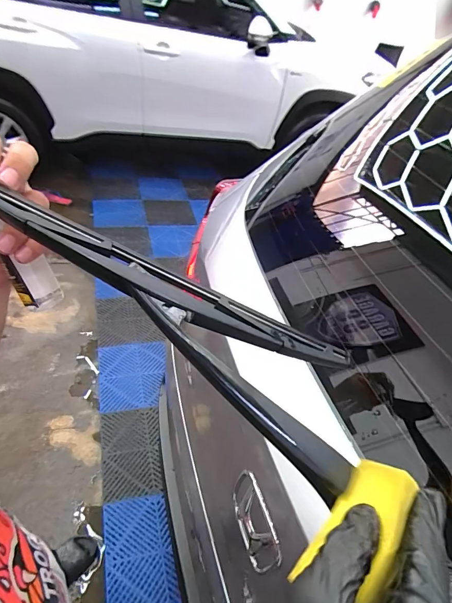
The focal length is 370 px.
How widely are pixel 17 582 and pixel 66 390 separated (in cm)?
158.2

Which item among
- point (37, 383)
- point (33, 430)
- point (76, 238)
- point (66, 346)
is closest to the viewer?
point (76, 238)

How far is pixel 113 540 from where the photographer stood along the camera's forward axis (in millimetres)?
1257

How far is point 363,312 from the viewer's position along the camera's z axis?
1.354 m

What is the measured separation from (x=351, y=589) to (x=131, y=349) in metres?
1.906

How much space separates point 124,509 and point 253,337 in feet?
4.578

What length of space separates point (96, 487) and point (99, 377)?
0.552 m

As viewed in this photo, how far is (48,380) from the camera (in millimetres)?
1769

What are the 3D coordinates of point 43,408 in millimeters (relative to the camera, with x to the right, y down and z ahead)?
(-872, 512, 1648)

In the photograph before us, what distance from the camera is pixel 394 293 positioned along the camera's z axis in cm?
124.3

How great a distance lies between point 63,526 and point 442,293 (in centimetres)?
151.9

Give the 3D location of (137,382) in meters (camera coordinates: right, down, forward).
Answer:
(-0.457, 0.423, 1.821)

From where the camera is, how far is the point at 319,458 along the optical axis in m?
0.232

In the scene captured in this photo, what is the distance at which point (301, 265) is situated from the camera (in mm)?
1318

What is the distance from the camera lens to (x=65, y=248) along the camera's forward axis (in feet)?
0.796

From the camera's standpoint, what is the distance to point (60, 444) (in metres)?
1.522

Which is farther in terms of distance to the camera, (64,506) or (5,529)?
(64,506)

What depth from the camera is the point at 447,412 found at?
46.38 inches

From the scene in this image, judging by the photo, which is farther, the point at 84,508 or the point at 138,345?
the point at 138,345

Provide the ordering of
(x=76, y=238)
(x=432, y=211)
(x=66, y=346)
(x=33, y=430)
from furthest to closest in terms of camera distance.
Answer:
(x=66, y=346) → (x=33, y=430) → (x=432, y=211) → (x=76, y=238)

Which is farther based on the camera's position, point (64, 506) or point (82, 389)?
point (82, 389)

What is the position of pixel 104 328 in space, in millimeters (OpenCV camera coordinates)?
(-717, 168, 2086)

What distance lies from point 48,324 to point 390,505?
216.8cm
